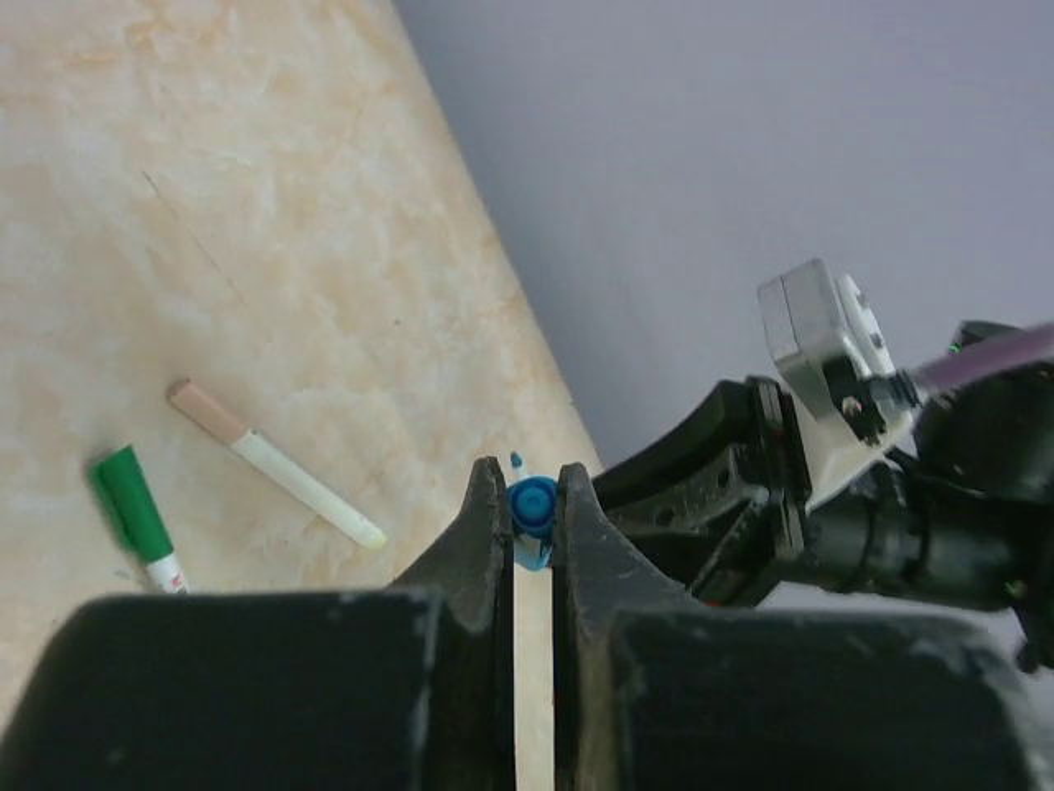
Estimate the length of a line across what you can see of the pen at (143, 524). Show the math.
Physical size ≈ 1.6 cm
Edges: (117, 536), (159, 518)
Size in pixels = √((159 − 117)² + (536 − 518)²) = 46 px
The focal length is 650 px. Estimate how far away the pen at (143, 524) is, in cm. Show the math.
Distance = focal length × physical size ÷ size in pixels = 650 × 1.6 ÷ 46 = 22.6 cm
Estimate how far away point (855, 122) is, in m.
0.455
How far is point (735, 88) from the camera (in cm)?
46.9
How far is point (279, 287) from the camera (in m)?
0.316
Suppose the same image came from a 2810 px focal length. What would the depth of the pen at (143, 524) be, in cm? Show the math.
Distance = focal length × physical size ÷ size in pixels = 2810 × 1.6 ÷ 46 = 97.7 cm
